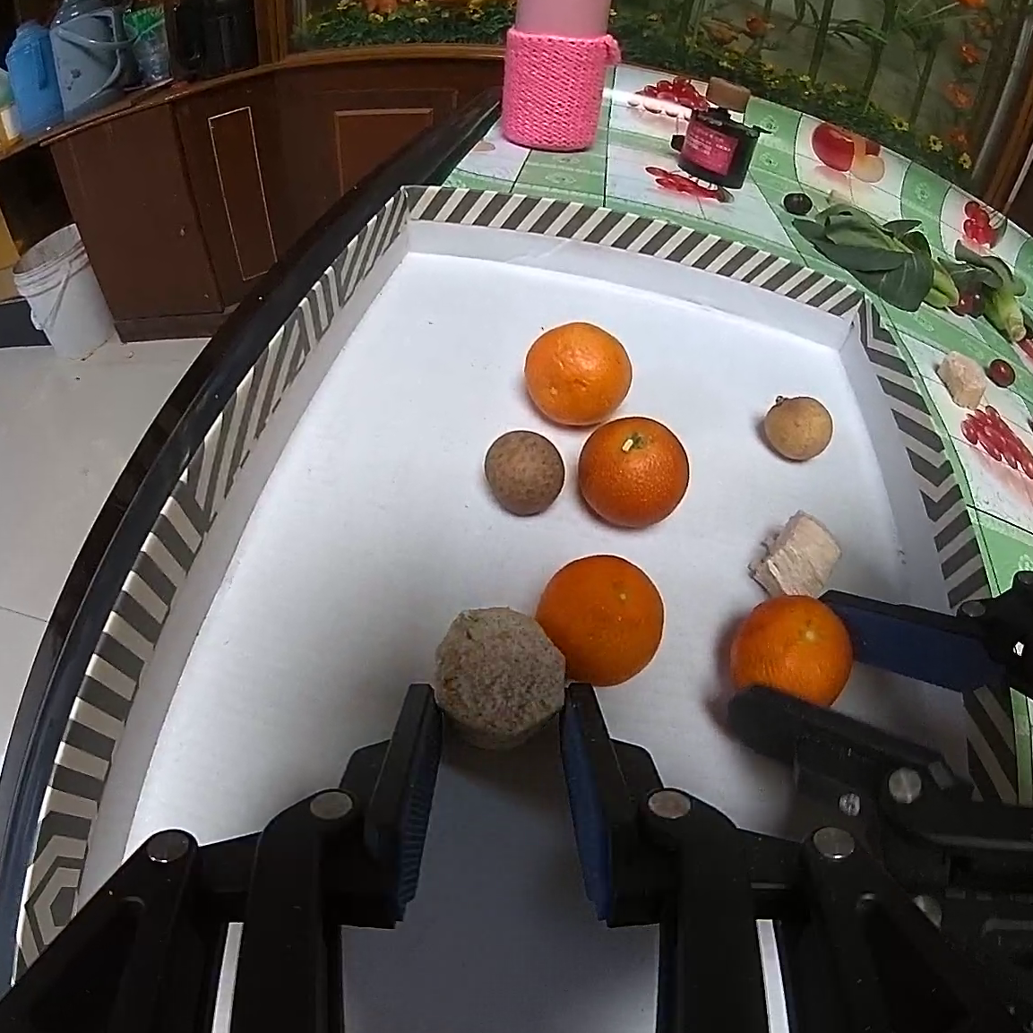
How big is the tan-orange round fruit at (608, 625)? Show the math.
Actual size ≈ 3.0 cm
Endpoints: (572, 561), (635, 673)
Apparent size = √((635 − 572)² + (673 − 561)²) = 129 px
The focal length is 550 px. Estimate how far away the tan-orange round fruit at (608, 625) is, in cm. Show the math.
Depth = focal length × actual size / apparent size = 550 × 3.0 / 129 = 12.8 cm
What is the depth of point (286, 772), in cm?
11.7
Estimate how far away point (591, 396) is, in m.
0.161
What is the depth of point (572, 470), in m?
0.169
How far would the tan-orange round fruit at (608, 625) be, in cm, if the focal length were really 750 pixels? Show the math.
Depth = focal length × actual size / apparent size = 750 × 3.0 / 129 = 17.4 cm
